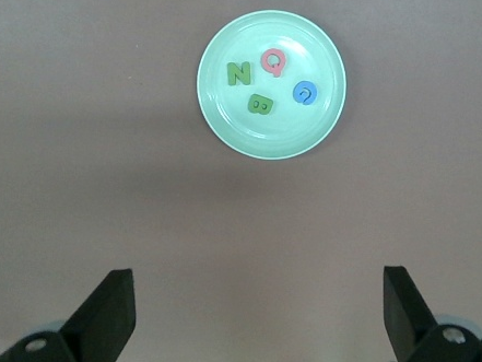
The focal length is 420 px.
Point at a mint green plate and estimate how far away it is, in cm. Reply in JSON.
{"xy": [270, 105], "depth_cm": 58.5}
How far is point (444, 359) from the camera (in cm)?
9.5
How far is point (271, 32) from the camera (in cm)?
57.1
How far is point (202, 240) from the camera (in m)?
0.625
